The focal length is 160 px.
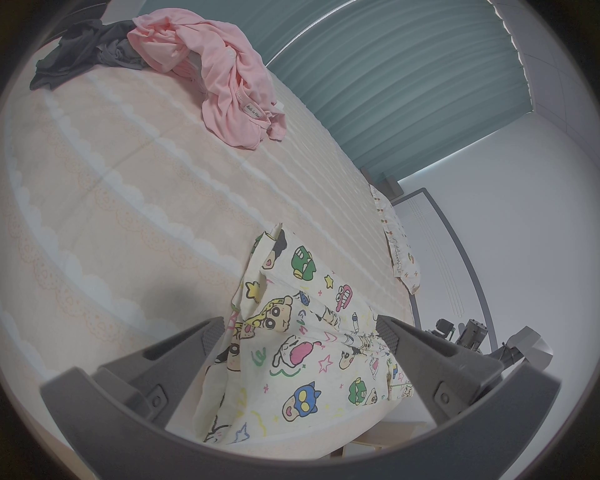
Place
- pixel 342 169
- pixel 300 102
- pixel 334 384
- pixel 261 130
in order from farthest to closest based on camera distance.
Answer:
pixel 300 102 > pixel 342 169 > pixel 261 130 > pixel 334 384

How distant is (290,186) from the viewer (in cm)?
29.8

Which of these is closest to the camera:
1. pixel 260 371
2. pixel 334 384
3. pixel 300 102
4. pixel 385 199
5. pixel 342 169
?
pixel 260 371

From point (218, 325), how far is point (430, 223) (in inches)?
57.93

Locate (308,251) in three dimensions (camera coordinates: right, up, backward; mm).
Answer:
(12, -16, -234)

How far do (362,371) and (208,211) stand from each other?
32.4 centimetres

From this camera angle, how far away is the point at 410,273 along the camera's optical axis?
0.76m

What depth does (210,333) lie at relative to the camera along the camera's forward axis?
77 millimetres

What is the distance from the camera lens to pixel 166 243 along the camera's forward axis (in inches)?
4.42

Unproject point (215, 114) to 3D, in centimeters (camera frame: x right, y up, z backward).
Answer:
(-12.5, 18.7, -18.6)

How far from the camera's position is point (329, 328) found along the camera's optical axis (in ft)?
0.61

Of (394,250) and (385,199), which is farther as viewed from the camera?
(385,199)

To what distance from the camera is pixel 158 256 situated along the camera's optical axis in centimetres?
10.4

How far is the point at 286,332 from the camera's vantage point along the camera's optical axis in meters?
0.14

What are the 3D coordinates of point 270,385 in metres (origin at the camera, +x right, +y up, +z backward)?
(-0.025, -0.125, -0.110)

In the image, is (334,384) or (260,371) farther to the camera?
(334,384)

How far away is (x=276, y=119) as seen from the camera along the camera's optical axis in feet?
1.00

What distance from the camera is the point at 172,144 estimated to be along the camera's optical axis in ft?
0.47

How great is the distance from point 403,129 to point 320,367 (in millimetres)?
1777

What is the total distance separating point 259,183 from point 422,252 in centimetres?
124.1

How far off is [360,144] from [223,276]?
1.64 metres

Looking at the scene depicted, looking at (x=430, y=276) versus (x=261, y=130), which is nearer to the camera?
(x=261, y=130)

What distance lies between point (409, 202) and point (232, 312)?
1629mm
